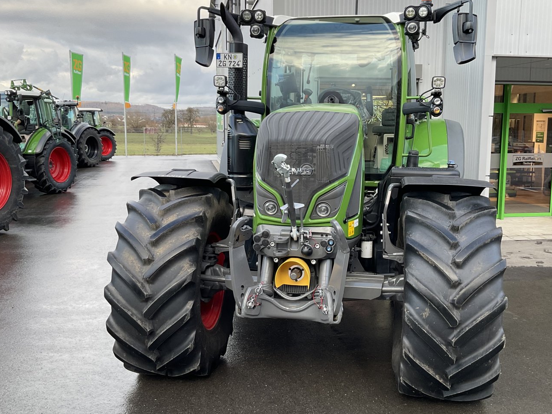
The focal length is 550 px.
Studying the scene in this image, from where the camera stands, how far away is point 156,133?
28.8 meters

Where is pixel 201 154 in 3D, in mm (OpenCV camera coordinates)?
(-4041, -2883, 30109)

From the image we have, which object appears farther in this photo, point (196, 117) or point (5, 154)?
point (196, 117)

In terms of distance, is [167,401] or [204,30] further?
[204,30]

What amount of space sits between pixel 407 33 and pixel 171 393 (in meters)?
3.07

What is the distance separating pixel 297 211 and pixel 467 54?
6.59ft

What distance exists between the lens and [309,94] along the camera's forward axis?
4333mm

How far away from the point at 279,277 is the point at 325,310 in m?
0.37

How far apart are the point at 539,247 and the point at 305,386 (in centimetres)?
544

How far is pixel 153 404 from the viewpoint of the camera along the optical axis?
3237 millimetres

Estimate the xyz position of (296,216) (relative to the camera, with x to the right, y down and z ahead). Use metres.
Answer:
(0.12, 0.06, 3.22)

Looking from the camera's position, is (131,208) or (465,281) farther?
(131,208)

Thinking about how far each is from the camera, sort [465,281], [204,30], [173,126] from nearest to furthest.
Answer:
[465,281]
[204,30]
[173,126]

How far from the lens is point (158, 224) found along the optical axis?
3.38 m

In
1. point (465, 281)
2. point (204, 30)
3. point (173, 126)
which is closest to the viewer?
point (465, 281)

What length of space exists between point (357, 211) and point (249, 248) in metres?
1.13

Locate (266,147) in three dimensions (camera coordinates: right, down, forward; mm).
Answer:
(-60, -368, 3413)

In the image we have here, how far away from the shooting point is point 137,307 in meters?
3.22

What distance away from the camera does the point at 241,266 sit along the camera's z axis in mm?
3300

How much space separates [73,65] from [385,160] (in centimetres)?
2225

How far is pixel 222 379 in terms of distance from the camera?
3528 mm

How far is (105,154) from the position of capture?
23.6 metres

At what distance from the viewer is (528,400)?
10.5ft
